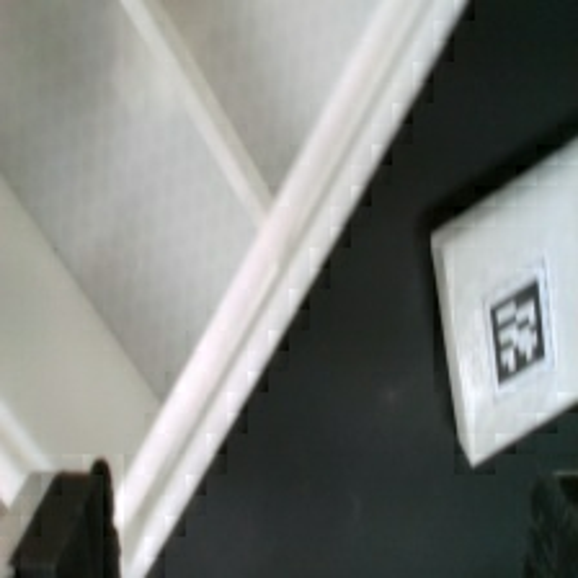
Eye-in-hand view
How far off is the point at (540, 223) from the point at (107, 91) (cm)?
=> 16.7cm
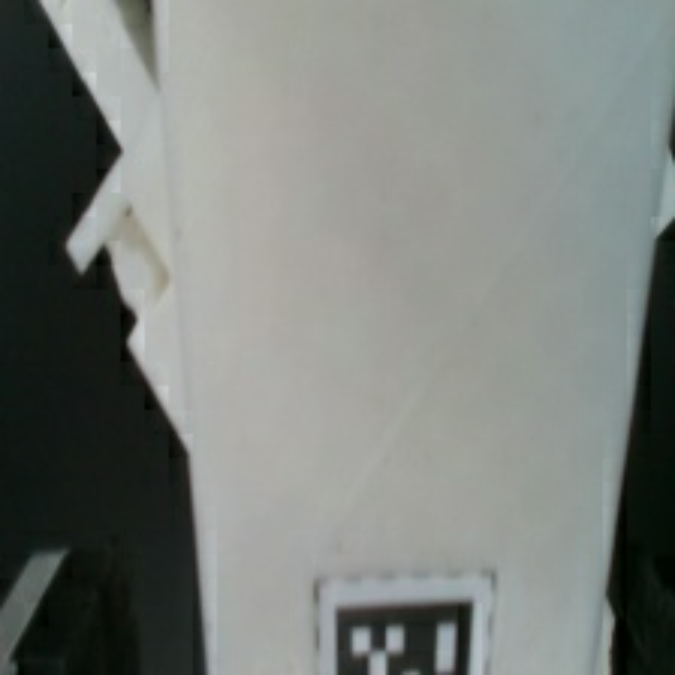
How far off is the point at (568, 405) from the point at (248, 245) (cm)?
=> 4.3cm
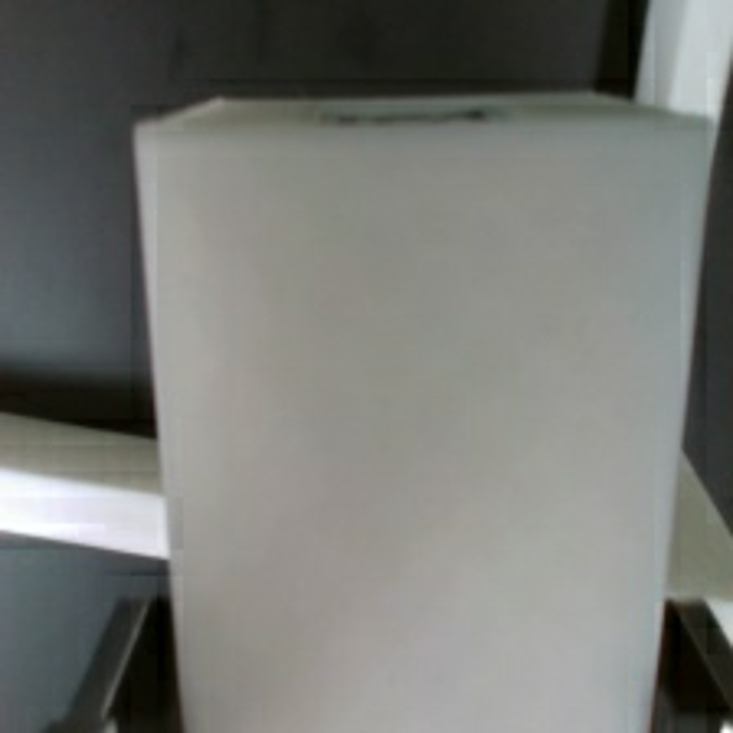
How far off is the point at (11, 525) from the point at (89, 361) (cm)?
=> 6.2cm
